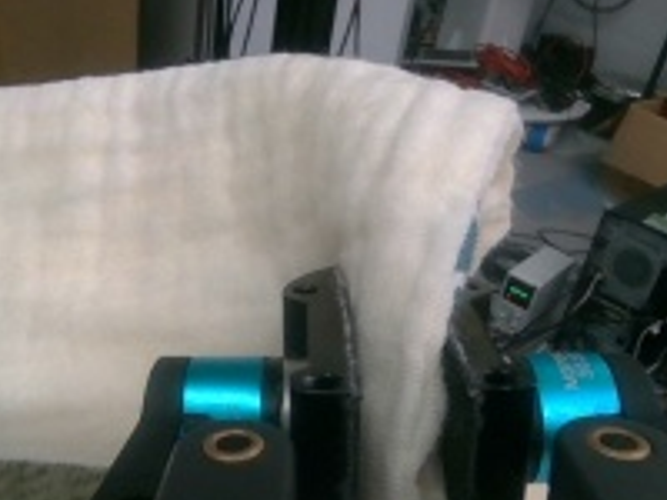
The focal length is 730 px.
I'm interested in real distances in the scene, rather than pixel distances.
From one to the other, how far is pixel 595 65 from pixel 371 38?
1.41m

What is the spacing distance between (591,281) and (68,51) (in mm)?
1352

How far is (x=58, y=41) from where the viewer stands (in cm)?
178.2

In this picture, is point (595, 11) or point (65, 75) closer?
point (65, 75)

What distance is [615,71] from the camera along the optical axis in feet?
10.46

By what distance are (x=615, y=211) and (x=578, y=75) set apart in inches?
65.43

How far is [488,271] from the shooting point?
1.95m

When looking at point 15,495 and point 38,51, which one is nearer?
point 15,495

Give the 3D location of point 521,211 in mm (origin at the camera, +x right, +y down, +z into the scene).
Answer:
(595, -118, 2341)

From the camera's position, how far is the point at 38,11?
1.72m

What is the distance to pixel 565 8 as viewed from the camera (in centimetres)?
327.7

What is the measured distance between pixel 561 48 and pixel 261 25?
2032mm

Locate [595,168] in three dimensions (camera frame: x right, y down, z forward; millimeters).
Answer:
(969, -300, 2759)

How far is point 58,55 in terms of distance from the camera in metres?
1.80

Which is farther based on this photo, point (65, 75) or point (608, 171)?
point (608, 171)

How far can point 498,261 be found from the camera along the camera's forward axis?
1969 millimetres

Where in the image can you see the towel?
(15, 278)

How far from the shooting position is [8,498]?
0.28 meters
